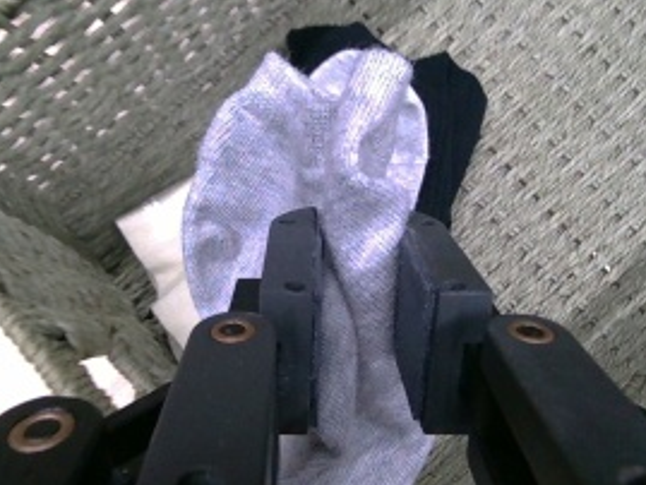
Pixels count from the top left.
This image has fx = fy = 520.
The picture puts the cream sock at (157, 255) at a depth of 23.3 cm.
The black sock at (445, 111) sits 23.8 cm from the camera.
Seen from the camera, the grey sock at (325, 157) lies at a depth of 11.6 cm.
In this image, the depth of the point at (70, 231) is roughly 24.1 cm.
The estimated distance from the point at (289, 368) to the point at (524, 236) is 20.3 cm.
As far as I can tell, the point at (289, 368) is 8.3 cm from the camera.
In this image, the depth of the point at (431, 200) is roughly 22.5 cm.
In this image, the depth of the point at (46, 32) is roughly 16.9 cm.
